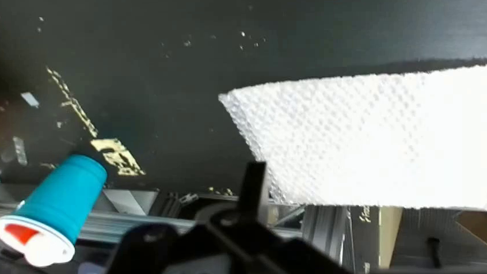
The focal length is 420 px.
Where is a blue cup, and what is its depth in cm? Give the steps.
Position in the image: (60, 204)
Opposite edges: (37, 187), (79, 234)
Size in the image = sqrt((79 - 37)^2 + (234 - 187)^2) = 63 px
Real size ≈ 8.6 cm
Depth = focal length * real size / size in the image = 420 * 8.6 / 63 = 57.3 cm
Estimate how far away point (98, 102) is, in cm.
52.5
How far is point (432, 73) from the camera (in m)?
0.39
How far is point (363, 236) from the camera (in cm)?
70.8
